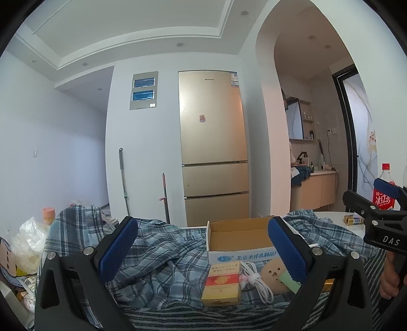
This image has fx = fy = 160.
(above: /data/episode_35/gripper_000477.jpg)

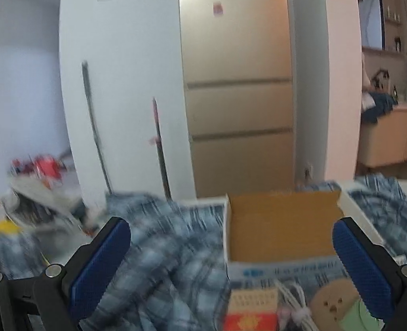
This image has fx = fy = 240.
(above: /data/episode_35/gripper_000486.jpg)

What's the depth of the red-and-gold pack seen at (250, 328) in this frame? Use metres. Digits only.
0.20

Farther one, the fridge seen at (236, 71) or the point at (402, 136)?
point at (402, 136)

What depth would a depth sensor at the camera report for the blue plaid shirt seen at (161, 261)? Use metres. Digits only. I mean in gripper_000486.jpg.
0.34

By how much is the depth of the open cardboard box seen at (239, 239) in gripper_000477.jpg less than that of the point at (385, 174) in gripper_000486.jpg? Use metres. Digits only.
1.43

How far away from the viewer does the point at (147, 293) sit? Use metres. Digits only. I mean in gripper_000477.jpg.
0.19

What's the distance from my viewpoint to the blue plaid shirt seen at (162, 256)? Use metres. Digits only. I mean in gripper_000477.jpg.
0.31

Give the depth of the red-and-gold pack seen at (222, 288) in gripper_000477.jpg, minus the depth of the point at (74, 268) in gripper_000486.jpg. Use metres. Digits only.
0.11

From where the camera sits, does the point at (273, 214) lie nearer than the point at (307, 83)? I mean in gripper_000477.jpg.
yes

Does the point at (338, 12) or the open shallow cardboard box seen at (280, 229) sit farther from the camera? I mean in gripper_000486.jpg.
point at (338, 12)

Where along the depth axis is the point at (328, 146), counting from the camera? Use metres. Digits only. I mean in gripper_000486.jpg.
1.28

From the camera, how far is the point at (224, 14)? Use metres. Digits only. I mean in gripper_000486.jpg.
0.95

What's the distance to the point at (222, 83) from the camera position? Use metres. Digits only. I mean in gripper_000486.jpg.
1.07

